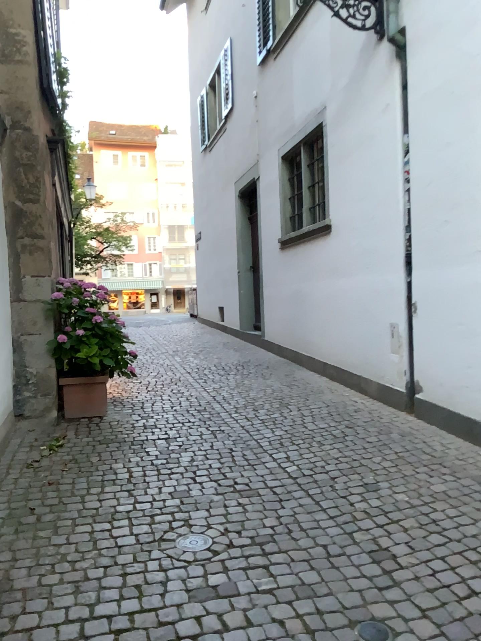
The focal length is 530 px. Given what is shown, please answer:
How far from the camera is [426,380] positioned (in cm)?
448

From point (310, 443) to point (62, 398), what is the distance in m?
2.30

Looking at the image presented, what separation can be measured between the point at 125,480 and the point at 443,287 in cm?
282

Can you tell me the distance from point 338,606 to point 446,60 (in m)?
3.74

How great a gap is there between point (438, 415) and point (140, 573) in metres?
2.85

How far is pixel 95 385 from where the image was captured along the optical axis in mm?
4812

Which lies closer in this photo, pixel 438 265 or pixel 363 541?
pixel 363 541

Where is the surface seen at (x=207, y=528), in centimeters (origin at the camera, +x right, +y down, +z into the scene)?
(-17, 114, 282)

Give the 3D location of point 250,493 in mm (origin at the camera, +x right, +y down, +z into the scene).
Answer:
(68, 1108, 3275)

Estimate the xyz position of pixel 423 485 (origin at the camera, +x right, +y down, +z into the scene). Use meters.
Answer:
(1.12, 1.05, 3.24)

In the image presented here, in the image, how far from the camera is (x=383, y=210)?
4.83m

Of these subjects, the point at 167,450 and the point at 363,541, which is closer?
the point at 363,541

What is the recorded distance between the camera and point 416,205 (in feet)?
14.3

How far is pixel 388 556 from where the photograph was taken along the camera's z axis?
2527 mm

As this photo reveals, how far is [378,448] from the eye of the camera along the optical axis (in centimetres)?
392

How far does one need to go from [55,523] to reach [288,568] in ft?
4.24

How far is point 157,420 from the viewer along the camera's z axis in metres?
4.82

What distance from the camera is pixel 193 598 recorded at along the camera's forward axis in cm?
220

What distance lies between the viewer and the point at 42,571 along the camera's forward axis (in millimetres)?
2410

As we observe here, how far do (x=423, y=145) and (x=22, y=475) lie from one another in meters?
3.83
